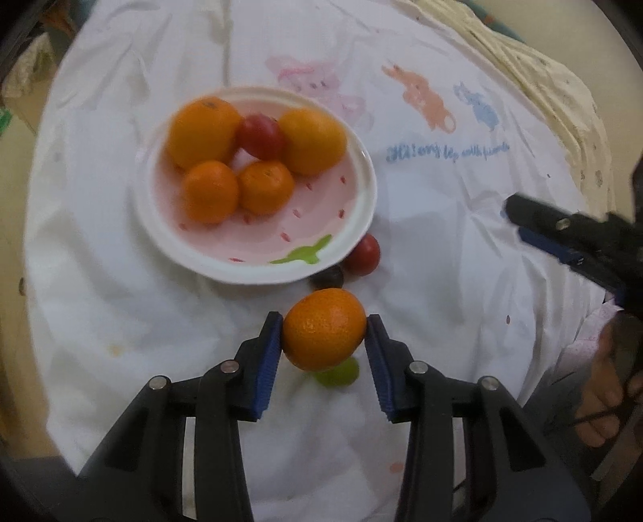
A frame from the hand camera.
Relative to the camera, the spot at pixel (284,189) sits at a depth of 16.9cm.
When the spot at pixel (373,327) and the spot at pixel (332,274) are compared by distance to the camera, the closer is the spot at pixel (373,327).
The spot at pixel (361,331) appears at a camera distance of 11.1cm.
